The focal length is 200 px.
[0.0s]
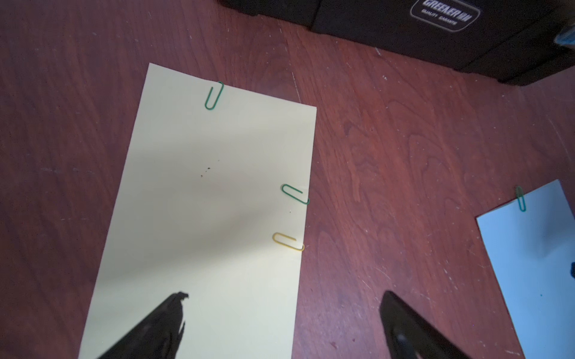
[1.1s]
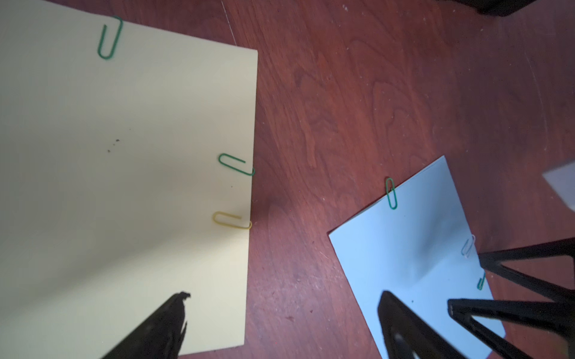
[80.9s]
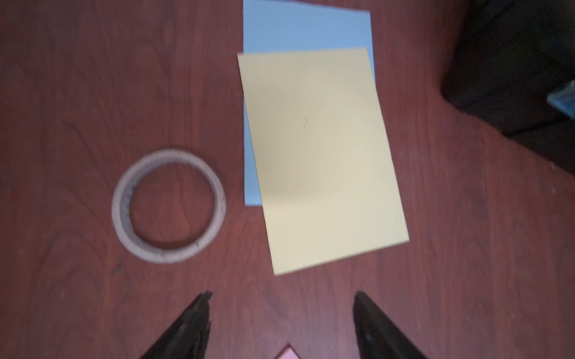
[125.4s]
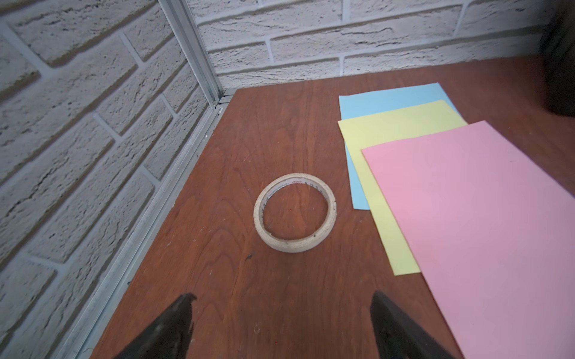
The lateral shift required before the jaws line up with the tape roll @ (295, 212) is 0.015 m right.
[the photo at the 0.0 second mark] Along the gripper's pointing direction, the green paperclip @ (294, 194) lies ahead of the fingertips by 0.097 m.
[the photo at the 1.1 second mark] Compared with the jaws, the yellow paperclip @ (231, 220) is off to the left.
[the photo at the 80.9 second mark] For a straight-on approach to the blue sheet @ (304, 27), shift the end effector 0.025 m right and 0.134 m up.
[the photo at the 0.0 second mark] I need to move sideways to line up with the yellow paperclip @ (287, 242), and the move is 0.004 m right.
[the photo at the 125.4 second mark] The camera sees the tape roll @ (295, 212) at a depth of 0.235 m.
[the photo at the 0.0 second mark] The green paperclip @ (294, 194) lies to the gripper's right.
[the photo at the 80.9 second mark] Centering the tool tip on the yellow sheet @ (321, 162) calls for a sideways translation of 0.040 m right.
